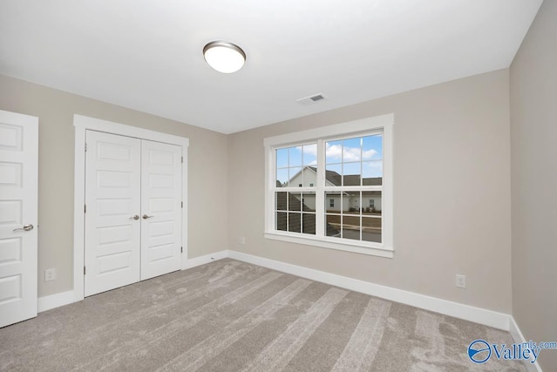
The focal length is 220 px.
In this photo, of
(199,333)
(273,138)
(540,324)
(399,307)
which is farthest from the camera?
(273,138)

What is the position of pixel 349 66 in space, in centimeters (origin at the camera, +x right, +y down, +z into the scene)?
(71, -118, 221)

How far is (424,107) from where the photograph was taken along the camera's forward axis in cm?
261

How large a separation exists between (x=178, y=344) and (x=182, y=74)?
8.51 ft

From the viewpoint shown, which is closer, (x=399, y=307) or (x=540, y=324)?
(x=540, y=324)

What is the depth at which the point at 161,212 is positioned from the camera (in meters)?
3.63

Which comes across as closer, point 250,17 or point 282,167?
point 250,17

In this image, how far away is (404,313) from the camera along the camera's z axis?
8.08ft

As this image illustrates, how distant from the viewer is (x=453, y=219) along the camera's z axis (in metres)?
2.43

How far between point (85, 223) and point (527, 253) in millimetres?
4559

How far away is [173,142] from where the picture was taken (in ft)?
12.3

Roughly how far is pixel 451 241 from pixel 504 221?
49cm

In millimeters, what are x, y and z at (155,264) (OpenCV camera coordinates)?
(-1931, 1233, 3528)

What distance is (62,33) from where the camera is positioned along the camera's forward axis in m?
1.76

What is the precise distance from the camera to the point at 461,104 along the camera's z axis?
2.40 m

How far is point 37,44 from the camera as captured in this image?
6.22 ft

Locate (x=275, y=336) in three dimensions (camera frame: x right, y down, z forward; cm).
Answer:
(-3, 139, 207)

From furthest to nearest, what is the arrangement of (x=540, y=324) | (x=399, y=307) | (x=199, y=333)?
(x=399, y=307) > (x=199, y=333) > (x=540, y=324)

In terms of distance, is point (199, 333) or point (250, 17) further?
point (199, 333)

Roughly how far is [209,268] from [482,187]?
391cm

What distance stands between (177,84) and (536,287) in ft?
12.2

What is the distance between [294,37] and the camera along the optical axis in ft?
5.90

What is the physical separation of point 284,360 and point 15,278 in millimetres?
2808
